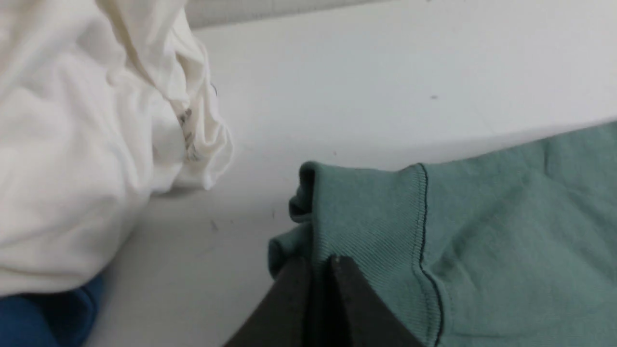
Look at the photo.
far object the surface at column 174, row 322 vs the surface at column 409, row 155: The surface at column 409, row 155
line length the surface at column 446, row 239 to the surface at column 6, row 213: 163 mm
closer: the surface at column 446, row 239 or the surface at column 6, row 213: The surface at column 6, row 213
